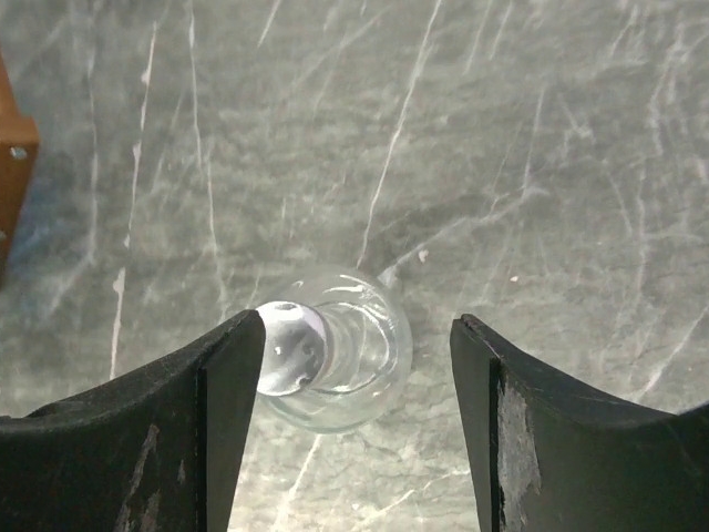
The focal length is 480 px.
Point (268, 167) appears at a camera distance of 42.6cm.
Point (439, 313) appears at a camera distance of 38.9cm.
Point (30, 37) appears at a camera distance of 47.6cm.
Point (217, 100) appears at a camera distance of 44.2cm.
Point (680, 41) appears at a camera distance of 40.2cm.
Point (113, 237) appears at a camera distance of 43.2cm.
